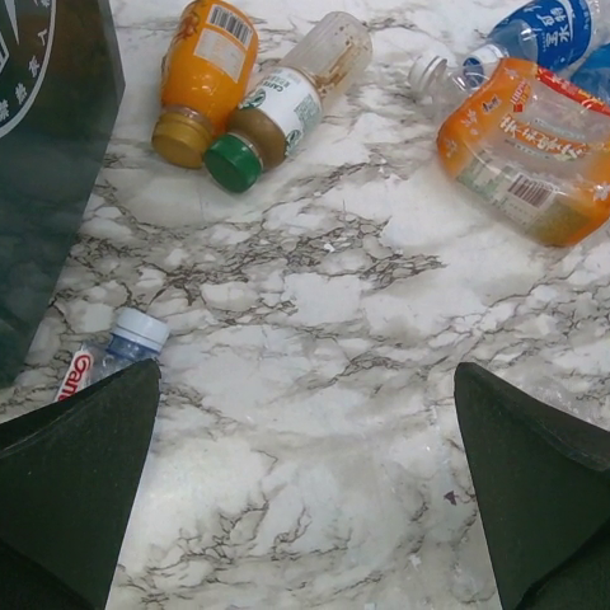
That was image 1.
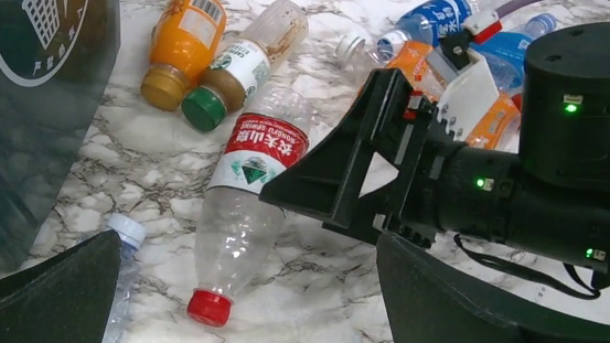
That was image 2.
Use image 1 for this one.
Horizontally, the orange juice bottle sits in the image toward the left.
